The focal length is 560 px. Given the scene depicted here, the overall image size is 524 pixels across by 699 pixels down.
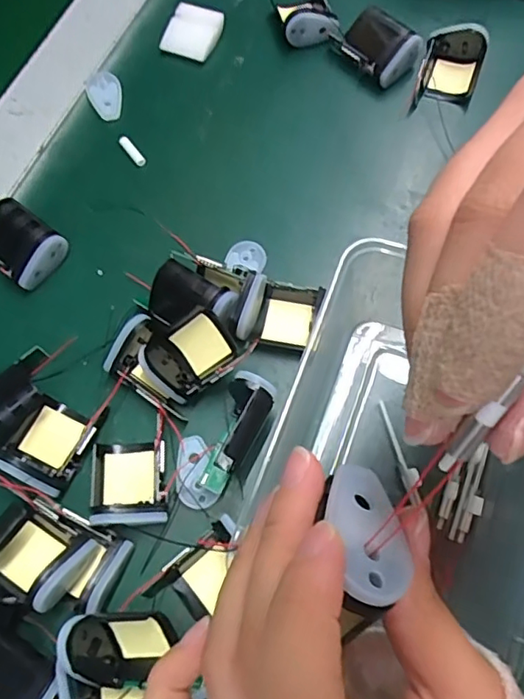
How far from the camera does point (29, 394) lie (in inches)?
10.92

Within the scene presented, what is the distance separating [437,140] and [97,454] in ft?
0.887

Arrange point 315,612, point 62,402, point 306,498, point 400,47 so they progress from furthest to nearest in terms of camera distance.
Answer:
point 400,47
point 62,402
point 306,498
point 315,612

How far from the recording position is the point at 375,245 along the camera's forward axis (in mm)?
259

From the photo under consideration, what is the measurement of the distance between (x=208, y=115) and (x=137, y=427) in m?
0.206

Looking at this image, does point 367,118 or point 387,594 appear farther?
point 367,118

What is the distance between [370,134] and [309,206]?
6.7 cm

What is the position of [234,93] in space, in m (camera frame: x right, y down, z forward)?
(-0.018, -0.167, 0.365)

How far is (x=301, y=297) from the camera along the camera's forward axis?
0.993 feet

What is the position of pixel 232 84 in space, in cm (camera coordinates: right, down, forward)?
(-1.9, -17.4, 36.8)

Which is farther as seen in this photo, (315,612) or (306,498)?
(306,498)

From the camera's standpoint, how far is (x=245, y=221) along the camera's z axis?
331 mm

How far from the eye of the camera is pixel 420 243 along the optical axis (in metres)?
0.123

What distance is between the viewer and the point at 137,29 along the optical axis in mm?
384

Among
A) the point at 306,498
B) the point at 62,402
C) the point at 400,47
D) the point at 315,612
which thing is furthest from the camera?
the point at 400,47

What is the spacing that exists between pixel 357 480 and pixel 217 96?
0.991 feet

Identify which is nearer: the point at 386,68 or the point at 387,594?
the point at 387,594

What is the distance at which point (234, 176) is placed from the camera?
1.131ft

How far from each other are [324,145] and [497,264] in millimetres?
287

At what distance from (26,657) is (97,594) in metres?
0.038

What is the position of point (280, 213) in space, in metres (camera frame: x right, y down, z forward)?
(0.011, -0.081, 0.334)

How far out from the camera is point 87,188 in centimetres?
34.3

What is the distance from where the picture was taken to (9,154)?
1.166 feet
